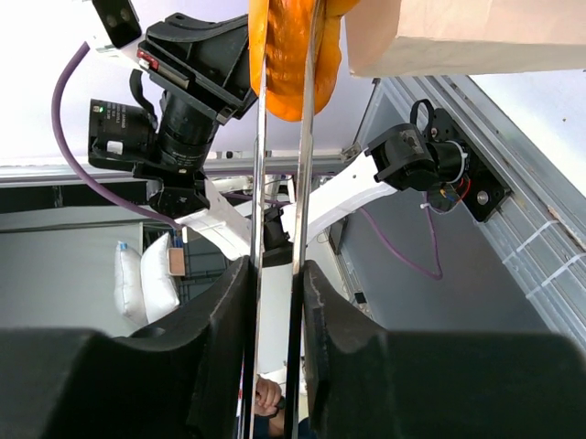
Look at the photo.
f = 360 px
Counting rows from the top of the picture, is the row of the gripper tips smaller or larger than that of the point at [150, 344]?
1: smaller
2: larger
1: smaller
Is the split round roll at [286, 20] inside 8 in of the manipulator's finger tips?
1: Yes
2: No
1: Yes
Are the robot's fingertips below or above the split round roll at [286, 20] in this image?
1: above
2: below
2: below
